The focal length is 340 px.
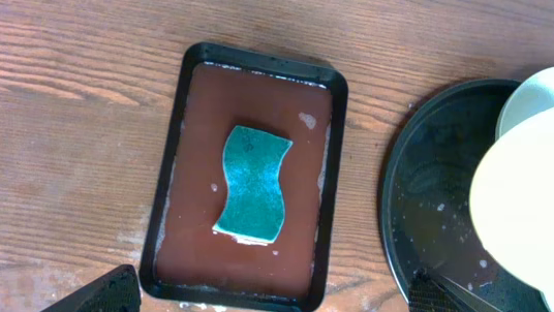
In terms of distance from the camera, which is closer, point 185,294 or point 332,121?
point 185,294

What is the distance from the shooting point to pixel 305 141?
40.2 cm

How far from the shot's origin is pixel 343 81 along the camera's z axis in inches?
15.36

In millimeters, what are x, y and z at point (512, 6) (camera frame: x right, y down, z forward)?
(344, -219, 495)

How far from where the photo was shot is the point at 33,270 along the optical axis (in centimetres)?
33.7

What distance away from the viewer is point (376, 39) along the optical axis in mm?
449

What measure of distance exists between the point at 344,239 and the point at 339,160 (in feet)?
0.311

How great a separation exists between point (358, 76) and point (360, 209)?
0.168m

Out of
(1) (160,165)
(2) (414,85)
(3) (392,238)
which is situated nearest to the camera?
(1) (160,165)

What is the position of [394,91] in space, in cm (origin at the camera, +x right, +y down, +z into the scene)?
(15.2, -8.4, 43.9)

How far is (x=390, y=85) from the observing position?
17.31 inches

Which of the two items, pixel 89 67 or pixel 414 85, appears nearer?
pixel 89 67

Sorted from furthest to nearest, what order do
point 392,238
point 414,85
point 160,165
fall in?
point 414,85 → point 392,238 → point 160,165

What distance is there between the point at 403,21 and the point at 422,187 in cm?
22.7

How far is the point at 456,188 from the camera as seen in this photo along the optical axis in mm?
421

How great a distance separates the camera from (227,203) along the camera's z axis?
1.192 ft

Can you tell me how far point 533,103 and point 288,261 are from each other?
0.383 m

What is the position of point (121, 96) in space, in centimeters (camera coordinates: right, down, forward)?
(-17.8, -6.8, 38.3)

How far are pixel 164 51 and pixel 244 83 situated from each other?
0.102 m

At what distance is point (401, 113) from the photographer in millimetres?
435

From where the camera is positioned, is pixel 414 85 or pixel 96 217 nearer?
pixel 96 217

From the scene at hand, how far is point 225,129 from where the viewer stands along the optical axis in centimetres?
38.9

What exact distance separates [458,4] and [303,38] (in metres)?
0.238
